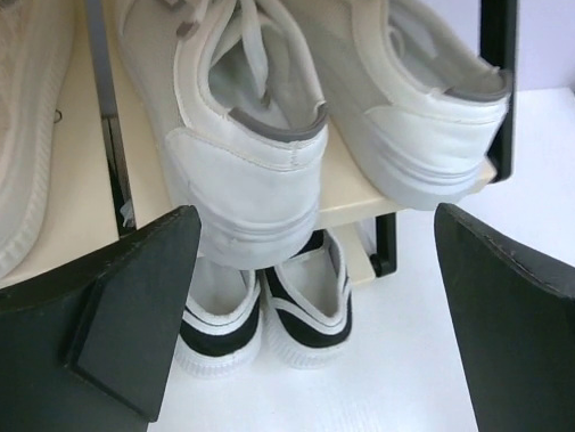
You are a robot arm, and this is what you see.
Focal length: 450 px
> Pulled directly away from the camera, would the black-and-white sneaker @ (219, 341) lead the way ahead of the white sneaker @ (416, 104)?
yes
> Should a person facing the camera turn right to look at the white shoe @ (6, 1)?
yes
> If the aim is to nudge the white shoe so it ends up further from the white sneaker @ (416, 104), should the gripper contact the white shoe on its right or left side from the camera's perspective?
right
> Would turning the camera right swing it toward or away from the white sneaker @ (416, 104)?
toward
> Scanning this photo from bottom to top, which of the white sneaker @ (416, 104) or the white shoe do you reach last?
the white shoe
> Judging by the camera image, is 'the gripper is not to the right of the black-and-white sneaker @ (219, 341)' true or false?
false
